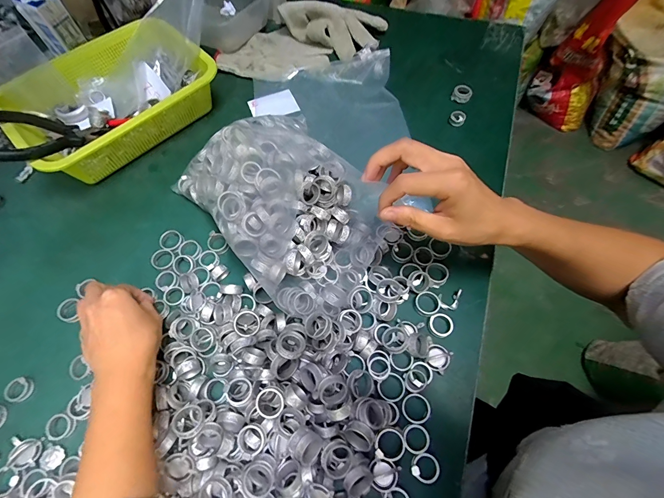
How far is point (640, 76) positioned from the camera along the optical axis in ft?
4.07

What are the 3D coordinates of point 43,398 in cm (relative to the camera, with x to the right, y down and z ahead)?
(-30.4, 15.7, 33.5)

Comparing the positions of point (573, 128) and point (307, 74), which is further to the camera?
point (573, 128)

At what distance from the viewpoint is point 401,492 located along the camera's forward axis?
292mm

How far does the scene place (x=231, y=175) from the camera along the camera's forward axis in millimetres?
339

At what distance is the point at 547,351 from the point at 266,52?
1.21 metres

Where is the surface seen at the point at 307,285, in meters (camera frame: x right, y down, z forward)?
(-0.028, 0.041, 0.366)

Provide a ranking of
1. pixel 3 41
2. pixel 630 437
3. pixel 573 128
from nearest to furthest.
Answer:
pixel 630 437
pixel 3 41
pixel 573 128

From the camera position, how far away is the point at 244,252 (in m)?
0.34

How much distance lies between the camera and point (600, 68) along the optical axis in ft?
4.27

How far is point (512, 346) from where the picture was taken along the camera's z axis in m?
1.14

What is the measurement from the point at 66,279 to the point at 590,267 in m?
0.59

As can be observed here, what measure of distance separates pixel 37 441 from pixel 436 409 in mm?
399

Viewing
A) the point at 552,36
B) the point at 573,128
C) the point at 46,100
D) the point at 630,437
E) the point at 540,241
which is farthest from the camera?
the point at 573,128

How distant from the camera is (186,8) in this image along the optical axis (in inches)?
17.80

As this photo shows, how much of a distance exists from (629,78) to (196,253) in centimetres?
170.2

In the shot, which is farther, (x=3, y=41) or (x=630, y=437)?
(x=3, y=41)

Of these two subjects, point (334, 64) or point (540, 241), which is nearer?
point (540, 241)

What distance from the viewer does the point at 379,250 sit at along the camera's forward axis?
1.272 feet

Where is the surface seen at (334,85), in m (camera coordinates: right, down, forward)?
(0.004, -0.267, 0.535)

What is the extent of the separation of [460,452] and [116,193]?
0.53 m

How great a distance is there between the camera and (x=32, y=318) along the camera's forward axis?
375 millimetres

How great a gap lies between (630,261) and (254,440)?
39.8 cm
